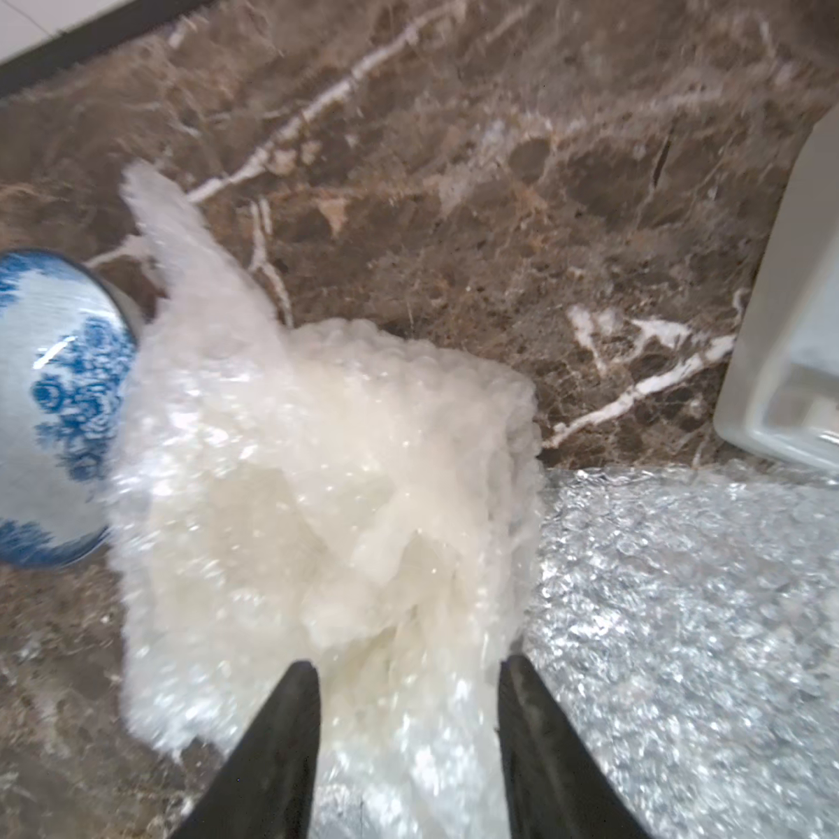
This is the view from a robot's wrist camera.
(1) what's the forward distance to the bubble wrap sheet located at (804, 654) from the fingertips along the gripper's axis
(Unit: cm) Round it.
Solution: about 5 centimeters
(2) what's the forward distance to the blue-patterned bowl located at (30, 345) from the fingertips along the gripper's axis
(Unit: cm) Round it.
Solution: about 14 centimeters
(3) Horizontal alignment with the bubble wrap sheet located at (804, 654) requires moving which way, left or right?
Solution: right
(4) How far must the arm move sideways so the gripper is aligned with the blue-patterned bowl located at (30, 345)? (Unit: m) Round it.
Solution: left by 0.18 meters
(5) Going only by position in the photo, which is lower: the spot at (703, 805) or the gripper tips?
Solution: the spot at (703, 805)
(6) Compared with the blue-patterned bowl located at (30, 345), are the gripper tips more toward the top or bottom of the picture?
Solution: bottom
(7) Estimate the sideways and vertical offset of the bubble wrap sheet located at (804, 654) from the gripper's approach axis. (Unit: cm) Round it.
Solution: right by 14 centimeters, down by 6 centimeters
